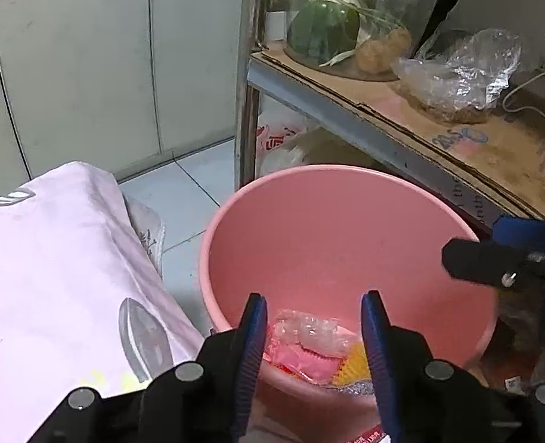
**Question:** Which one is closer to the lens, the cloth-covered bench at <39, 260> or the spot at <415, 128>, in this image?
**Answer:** the cloth-covered bench at <39, 260>

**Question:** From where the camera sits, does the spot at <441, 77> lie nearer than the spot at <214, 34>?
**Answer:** yes

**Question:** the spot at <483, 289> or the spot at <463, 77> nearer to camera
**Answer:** the spot at <483, 289>

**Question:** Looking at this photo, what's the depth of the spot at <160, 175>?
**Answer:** 1080 millimetres

